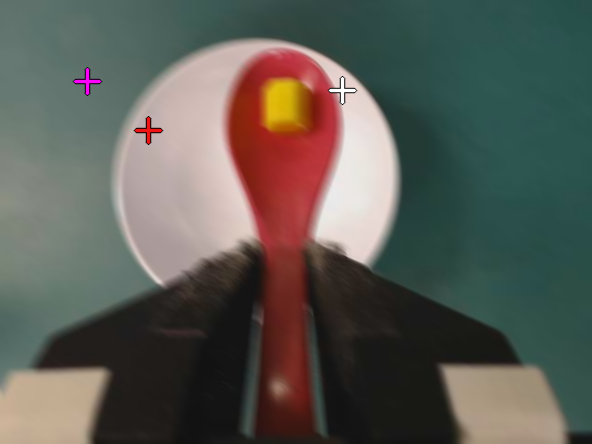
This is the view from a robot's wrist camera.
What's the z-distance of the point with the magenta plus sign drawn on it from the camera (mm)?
396 mm.
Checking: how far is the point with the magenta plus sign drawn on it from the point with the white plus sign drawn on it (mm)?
176 mm.
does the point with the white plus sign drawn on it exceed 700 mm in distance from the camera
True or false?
False.
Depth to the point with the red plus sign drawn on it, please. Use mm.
328 mm.
